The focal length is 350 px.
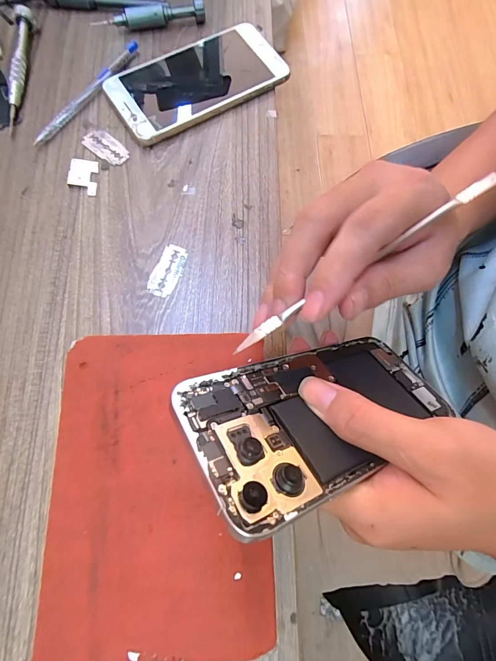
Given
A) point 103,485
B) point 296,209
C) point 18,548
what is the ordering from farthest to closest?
point 296,209, point 18,548, point 103,485

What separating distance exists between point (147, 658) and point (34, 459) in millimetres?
129

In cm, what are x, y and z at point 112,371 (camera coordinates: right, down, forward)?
(-7.8, 2.4, 20.0)

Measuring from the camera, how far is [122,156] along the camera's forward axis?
291 millimetres

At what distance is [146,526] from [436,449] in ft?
0.479

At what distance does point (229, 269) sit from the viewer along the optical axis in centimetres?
26.6

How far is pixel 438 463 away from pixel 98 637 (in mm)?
177

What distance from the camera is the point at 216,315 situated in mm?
255

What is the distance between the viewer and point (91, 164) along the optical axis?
0.286m

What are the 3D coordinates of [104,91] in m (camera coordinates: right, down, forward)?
(-0.126, -0.209, 0.304)

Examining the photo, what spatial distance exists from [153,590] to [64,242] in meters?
0.238

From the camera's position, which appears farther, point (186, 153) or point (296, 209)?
point (296, 209)

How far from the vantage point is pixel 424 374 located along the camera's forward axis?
1.040 ft

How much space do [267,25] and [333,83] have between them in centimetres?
112.1

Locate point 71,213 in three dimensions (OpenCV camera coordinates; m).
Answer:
(-0.140, -0.093, 0.275)

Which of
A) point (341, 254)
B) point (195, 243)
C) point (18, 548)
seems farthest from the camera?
point (195, 243)

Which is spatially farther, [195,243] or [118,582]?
[195,243]

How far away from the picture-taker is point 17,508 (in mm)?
214

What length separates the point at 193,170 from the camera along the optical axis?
11.45 inches

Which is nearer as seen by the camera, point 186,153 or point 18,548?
point 18,548

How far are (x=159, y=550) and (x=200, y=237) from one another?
210 mm

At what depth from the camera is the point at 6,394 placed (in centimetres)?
23.3

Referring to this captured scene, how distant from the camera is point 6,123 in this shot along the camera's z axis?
0.296m
